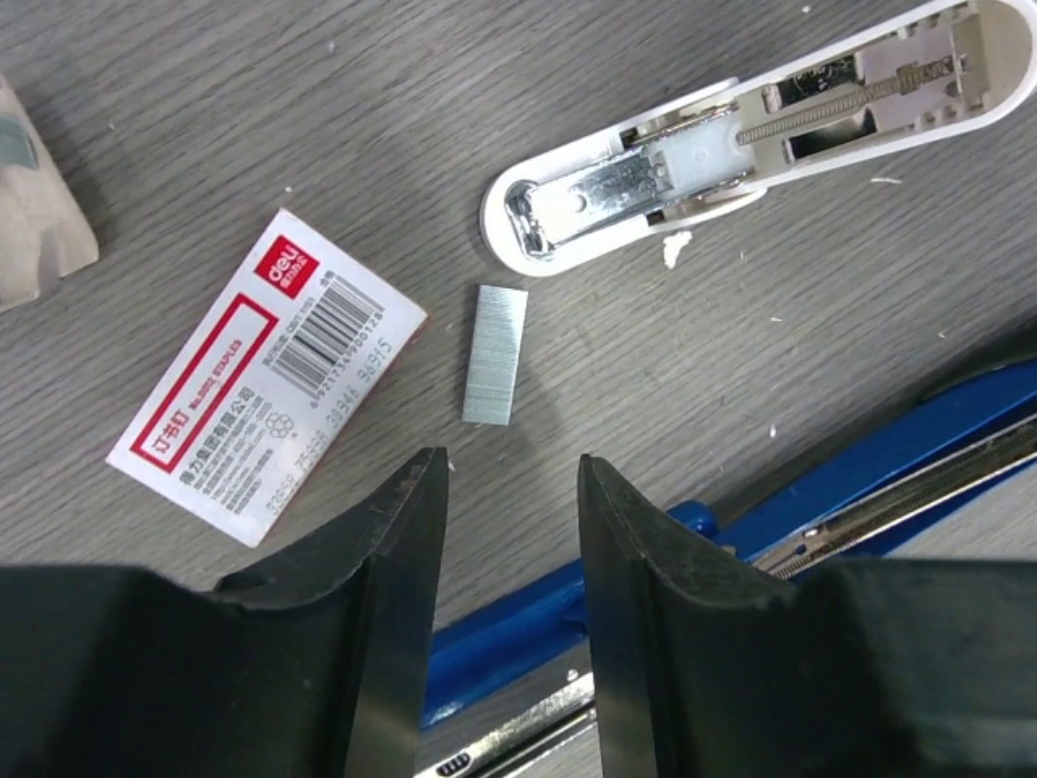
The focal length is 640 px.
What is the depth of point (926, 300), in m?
0.187
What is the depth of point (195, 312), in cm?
14.8
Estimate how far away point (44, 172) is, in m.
0.126
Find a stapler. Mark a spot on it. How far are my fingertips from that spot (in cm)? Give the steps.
Where the fingertips would meet: at (509, 464), depth ~ 14.9 cm
Stapler: at (942, 72), depth ~ 10.7 cm
Ahead = object depth - fingertip depth = 10.7 - 14.9 = -4.2 cm
Right of the fingertips ~ 7.4 cm
Down from the fingertips ~ -7.1 cm
Distance = sqrt(ahead**2 + right**2 + down**2) = sqrt((-4.2)**2 + 7.4**2 + (-7.1)**2) = 11.1 cm
